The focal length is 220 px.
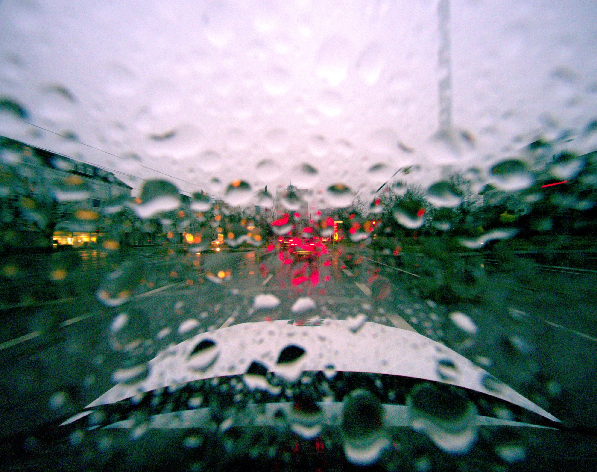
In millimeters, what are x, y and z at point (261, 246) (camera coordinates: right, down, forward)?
(-5764, 1692, 31511)

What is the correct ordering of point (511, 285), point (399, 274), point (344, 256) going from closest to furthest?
point (511, 285) → point (399, 274) → point (344, 256)

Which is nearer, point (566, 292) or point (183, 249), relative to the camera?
point (566, 292)

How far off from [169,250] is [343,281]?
19.4 meters

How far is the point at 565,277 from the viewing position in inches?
220

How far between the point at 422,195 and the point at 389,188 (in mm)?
9869

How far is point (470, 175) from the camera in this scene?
25215mm

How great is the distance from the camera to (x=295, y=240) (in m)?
13.2

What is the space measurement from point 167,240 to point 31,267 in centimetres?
3069

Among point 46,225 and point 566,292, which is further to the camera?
point 46,225

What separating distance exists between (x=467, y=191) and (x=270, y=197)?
26669 mm

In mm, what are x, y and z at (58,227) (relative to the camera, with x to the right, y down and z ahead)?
(-42306, -1217, 38740)

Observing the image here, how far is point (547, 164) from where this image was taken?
5.85 m

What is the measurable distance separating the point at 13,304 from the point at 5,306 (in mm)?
125

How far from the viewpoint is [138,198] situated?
5200cm

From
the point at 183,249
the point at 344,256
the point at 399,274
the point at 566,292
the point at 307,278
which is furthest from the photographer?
the point at 344,256

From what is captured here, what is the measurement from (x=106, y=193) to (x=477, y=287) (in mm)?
63867

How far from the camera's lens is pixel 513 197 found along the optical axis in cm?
613

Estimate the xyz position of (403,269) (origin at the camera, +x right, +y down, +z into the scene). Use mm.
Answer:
(4562, 1538, 10145)

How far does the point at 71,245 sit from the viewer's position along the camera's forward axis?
40880 mm

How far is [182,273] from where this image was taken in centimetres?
2405

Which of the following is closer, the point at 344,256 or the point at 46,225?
the point at 344,256

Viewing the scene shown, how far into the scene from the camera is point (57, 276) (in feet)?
30.1
